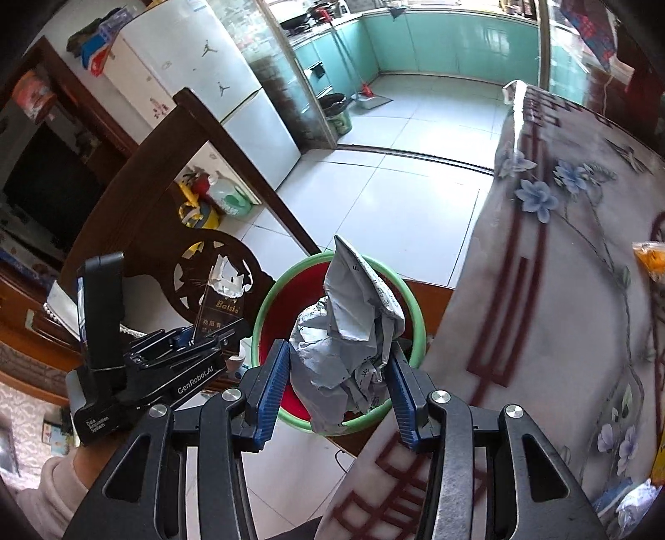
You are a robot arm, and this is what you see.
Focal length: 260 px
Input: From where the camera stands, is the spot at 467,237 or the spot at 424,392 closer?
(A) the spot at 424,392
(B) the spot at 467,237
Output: A
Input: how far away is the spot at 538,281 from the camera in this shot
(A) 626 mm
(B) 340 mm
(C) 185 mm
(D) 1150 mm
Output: C
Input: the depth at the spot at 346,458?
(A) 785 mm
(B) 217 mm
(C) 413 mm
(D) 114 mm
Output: A
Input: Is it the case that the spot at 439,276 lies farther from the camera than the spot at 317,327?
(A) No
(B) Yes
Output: B
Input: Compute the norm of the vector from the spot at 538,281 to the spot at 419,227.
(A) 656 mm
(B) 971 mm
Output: B
